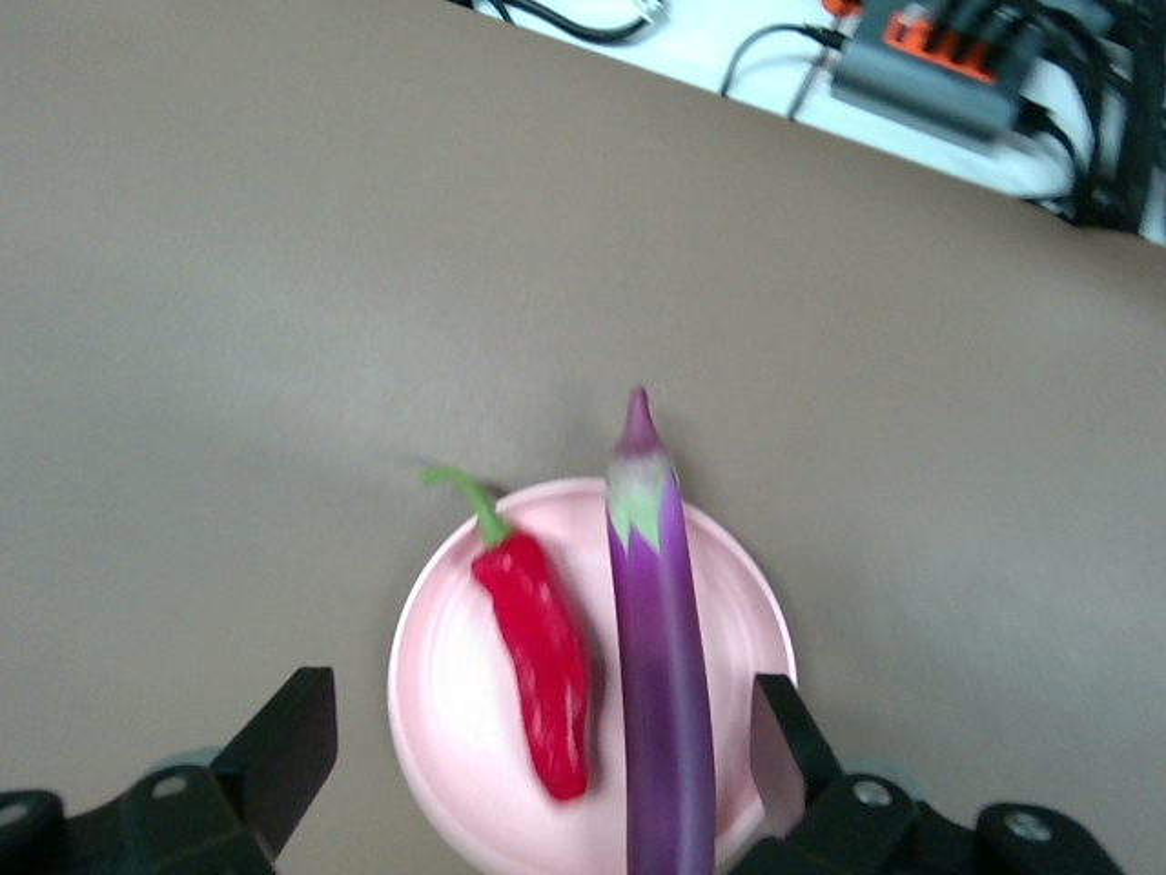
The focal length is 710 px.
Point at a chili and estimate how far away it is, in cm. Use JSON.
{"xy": [536, 657], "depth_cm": 32.9}
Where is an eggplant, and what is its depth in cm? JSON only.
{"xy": [660, 695], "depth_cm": 30.4}
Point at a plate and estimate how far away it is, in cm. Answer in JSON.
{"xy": [439, 695], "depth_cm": 35.8}
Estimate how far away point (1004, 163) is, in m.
0.373
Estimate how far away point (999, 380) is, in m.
0.363
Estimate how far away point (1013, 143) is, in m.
0.373
